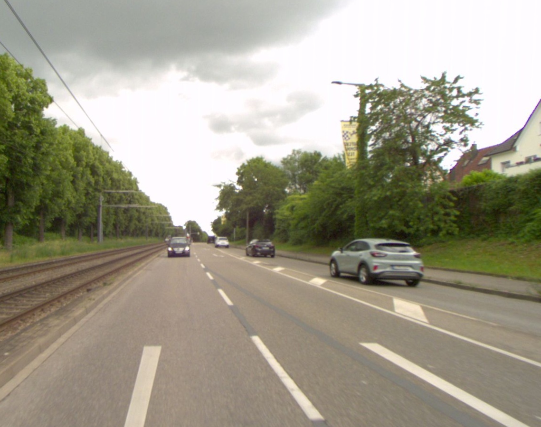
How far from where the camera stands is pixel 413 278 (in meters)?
13.3

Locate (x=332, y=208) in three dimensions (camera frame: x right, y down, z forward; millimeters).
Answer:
(4089, -348, 33864)

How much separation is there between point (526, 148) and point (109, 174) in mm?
43567

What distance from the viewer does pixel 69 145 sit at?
121 feet

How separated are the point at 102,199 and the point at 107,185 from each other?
194cm

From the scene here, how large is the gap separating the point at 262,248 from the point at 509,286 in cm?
1890

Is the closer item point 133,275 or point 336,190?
point 133,275

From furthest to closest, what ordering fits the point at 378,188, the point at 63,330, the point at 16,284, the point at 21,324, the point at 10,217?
the point at 10,217
the point at 378,188
the point at 16,284
the point at 21,324
the point at 63,330

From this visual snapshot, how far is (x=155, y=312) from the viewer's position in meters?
9.15

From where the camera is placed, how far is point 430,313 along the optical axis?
34.1 feet

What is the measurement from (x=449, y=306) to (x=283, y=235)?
4333 centimetres

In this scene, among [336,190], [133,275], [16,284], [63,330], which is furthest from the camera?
[336,190]

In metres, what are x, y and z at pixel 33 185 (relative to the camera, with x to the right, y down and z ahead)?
(-16.87, -2.09, 28.04)

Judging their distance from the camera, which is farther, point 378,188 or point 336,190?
point 336,190

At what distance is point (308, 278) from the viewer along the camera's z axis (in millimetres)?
17478

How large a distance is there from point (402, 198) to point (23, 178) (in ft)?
82.7

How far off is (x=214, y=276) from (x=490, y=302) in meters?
9.22

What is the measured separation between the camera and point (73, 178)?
41090 millimetres

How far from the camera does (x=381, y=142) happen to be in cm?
2593

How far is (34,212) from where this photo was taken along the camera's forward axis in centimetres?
3555

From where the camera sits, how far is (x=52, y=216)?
1440 inches

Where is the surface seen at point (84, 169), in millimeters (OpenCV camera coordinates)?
(-20557, -4994, 44707)

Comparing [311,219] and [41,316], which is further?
[311,219]
